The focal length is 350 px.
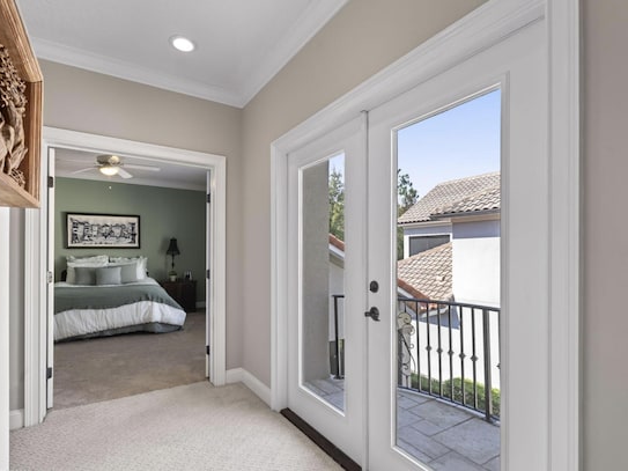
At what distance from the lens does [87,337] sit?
4665 millimetres

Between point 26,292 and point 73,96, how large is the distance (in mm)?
1435

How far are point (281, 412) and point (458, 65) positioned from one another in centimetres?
240

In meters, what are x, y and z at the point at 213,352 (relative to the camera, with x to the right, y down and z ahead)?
(-0.88, 1.03, 3.11)

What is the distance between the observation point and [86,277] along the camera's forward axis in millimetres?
5762

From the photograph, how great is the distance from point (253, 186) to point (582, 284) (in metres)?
2.47

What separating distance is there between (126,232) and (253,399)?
5247 mm

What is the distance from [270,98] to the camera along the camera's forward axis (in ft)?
9.14

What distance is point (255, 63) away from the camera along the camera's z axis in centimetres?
273

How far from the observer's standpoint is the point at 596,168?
0.95m

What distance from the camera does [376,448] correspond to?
1.78m

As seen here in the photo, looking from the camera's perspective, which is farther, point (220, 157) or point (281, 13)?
point (220, 157)

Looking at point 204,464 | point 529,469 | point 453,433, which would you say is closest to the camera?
point 529,469

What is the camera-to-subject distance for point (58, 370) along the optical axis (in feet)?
11.3

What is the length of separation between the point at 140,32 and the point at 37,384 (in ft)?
8.22

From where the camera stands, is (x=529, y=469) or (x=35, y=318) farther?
(x=35, y=318)

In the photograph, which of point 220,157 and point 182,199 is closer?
point 220,157

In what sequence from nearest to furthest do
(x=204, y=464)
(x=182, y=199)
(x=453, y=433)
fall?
(x=453, y=433) < (x=204, y=464) < (x=182, y=199)

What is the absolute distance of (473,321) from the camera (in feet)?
4.66

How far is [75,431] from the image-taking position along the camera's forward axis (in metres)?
2.30

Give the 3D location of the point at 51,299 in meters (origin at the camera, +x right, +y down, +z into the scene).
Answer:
(-1.95, 0.47, 2.63)

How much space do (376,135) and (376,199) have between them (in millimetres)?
329

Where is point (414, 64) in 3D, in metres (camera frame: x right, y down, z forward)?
(0.43, -0.73, 1.50)
